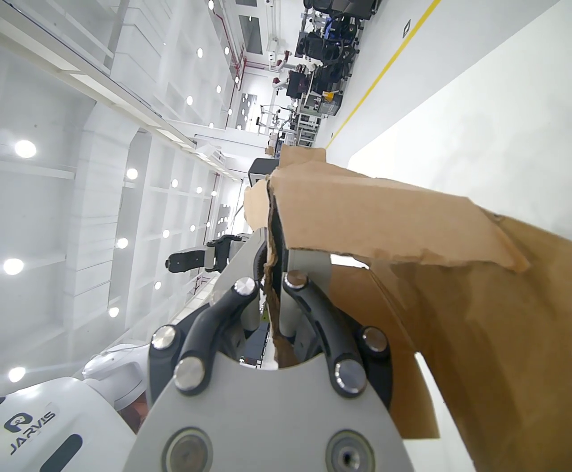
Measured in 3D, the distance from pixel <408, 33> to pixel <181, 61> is 4.85 m.
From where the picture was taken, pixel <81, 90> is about 2.99 m away.
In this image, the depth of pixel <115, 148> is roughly 3.84 m.
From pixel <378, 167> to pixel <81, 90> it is 4.58 m.
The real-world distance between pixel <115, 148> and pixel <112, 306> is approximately 3.13 m.
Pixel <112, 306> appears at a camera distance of 4.07 m.
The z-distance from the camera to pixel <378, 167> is 0.46 m.
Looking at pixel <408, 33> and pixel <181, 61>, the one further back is pixel <181, 61>.
